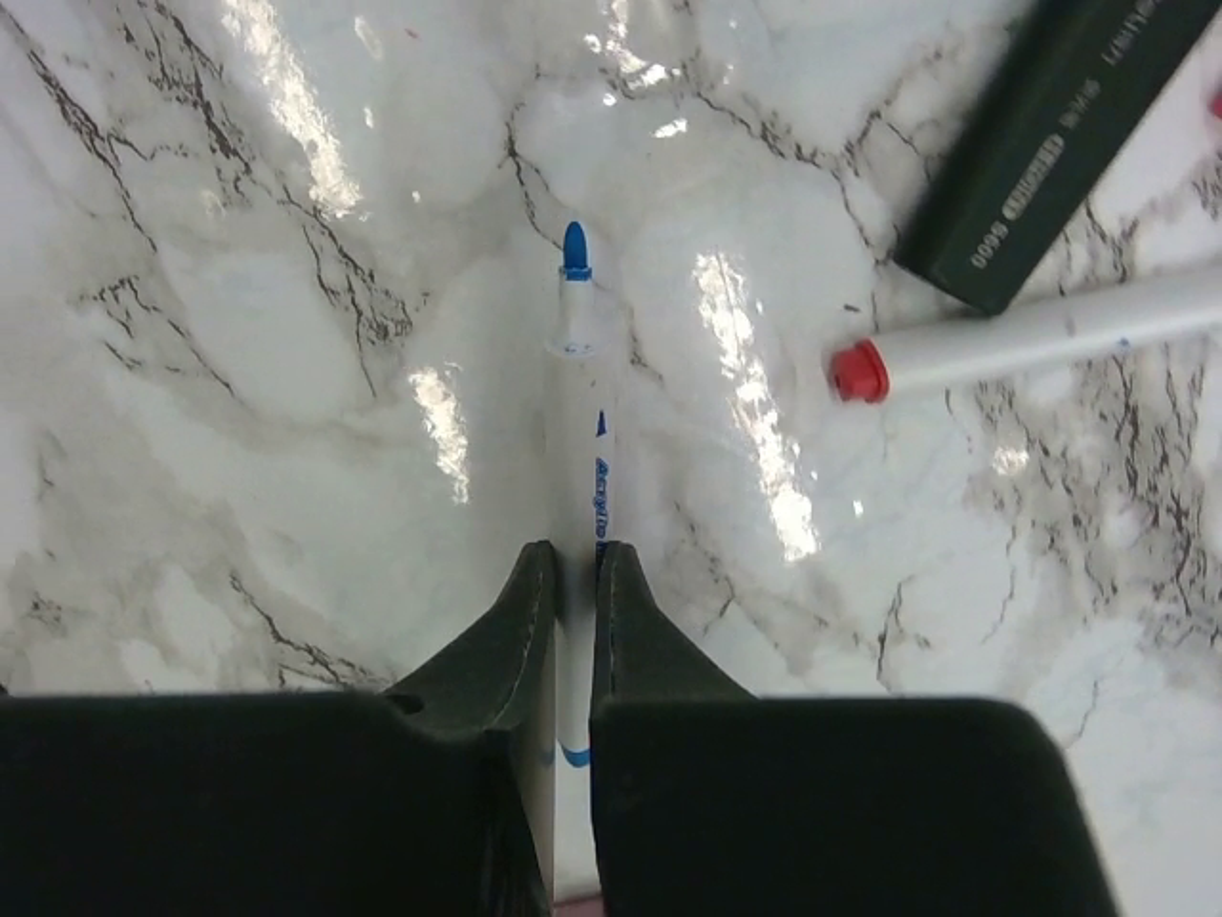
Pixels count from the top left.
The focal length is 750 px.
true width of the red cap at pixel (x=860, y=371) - 0.4 inches.
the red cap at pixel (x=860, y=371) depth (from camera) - 5.6 inches.
